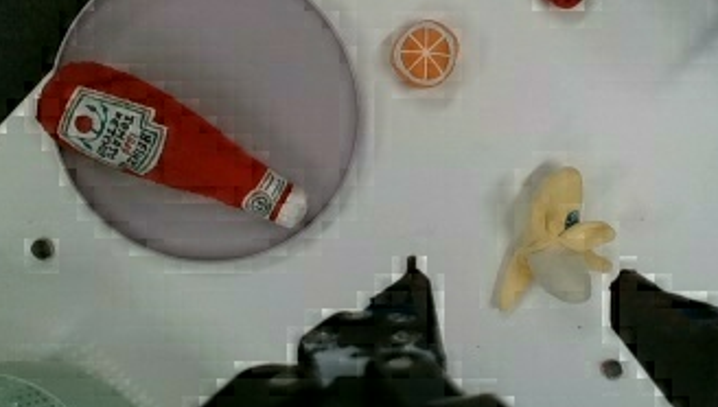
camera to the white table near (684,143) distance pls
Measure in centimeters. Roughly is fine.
56 cm
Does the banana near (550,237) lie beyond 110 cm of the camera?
No
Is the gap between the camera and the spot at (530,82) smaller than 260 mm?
No
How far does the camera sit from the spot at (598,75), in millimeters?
564 mm
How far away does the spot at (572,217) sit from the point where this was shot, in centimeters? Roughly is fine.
56 cm
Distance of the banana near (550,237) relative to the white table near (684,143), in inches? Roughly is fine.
5 in
